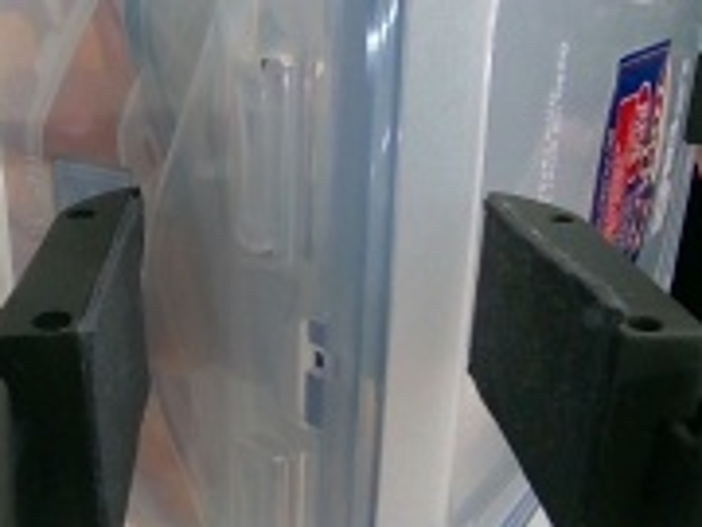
Along the viewing axis, point (680, 17) lies beyond point (247, 212) by 11.5 cm.
Measured point to point, point (376, 138) and point (274, 103) are 1.3 cm apart.
From where the picture was taken, point (352, 119) is about 9.8 cm away.
From the lens, point (376, 138) is about 9.9 cm away.
Seen from the camera, point (466, 224) lies at a depth of 14.1 cm.
